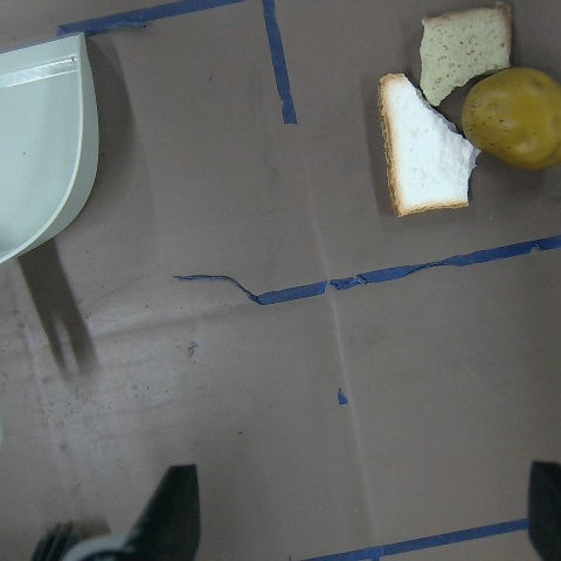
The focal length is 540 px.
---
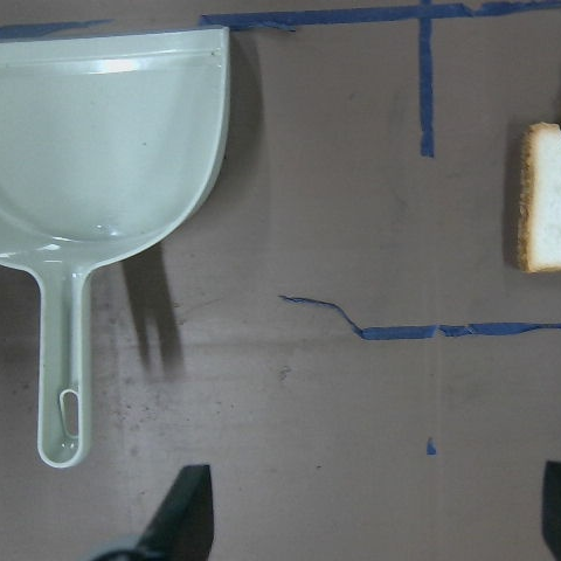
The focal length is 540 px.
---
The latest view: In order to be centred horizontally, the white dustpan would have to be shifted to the right.
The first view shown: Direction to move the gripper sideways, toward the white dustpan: left.
